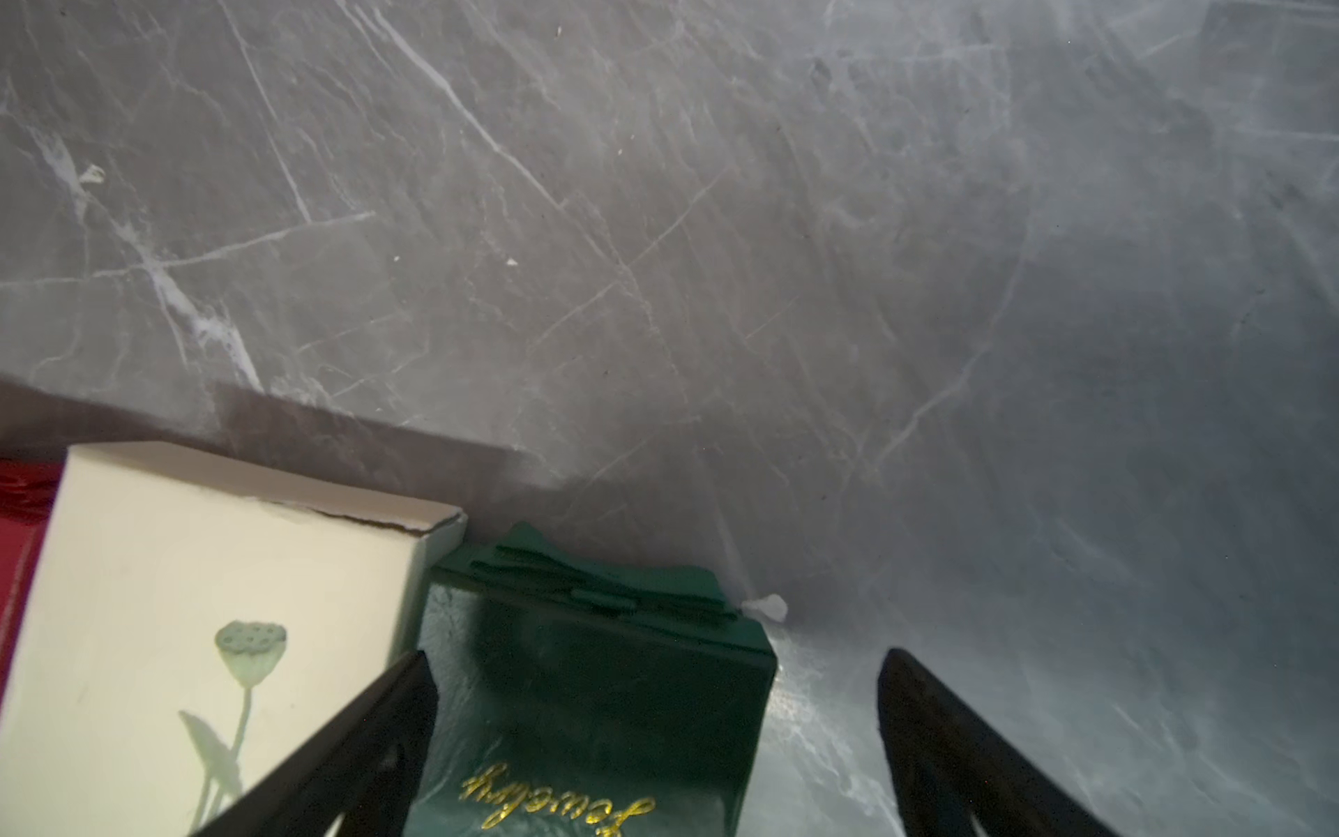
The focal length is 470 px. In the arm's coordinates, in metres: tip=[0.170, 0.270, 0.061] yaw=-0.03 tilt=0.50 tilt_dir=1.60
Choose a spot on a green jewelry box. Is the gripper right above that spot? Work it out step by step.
Green jewelry box: at (602, 672)
Spot straight below the gripper: (659, 649)
Error right in the picture ≈ -0.013 m
Error up in the picture ≈ -0.005 m
Picture right, in the arm's axes = (cos(yaw), sin(yaw)) = (cos(-0.03), sin(-0.03)) = (1.000, -0.030)
Picture up, in the arm's axes = (-sin(yaw), cos(yaw)) = (0.030, 1.000)
Move = error right * picture right + error up * picture up = -0.013 * (1.000, -0.030) + (-0.005) * (0.030, 1.000) = (-0.013, -0.005) m
Target = tip + move = (0.170, 0.270) + (-0.013, -0.005) = (0.157, 0.265) m
Distance to move = sqrt((-0.013)^2 + (-0.005)^2) = 0.014 m
Lined up (within 0.02 m)? 0.014 < 0.02, so yes
